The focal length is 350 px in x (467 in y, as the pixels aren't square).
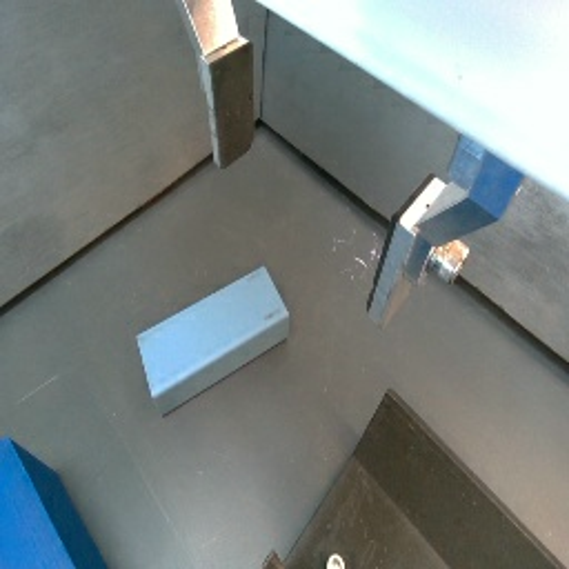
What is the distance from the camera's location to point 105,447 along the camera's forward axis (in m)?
0.23

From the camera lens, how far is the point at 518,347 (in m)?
0.26

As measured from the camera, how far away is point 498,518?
178mm

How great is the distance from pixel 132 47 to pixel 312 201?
7.75 inches

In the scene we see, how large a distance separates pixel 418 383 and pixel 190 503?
0.17 m

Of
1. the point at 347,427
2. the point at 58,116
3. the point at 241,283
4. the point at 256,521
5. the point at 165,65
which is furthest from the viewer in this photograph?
the point at 165,65

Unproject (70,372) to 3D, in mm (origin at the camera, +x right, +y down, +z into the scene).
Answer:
(-153, 47, 254)

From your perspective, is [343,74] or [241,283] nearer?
[241,283]

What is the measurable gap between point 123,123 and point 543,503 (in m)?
0.39

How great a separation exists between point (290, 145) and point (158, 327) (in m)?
0.22

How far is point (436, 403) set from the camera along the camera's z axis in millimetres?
243

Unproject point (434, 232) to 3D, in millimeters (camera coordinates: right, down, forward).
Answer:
(47, -12, 104)

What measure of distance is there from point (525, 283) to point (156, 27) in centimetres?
35.9

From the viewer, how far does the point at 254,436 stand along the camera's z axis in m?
0.23

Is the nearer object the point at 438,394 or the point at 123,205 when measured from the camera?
the point at 438,394

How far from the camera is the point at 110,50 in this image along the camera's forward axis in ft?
1.00

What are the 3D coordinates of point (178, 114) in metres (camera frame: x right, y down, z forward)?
(-0.097, -0.127, 0.341)

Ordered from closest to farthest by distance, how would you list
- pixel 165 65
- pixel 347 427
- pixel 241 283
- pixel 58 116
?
pixel 347 427
pixel 241 283
pixel 58 116
pixel 165 65

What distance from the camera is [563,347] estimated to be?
9.81 inches

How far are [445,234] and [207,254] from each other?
234 mm

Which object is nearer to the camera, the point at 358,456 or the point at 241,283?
the point at 358,456

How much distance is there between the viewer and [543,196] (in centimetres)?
25.6

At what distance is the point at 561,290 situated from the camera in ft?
0.82
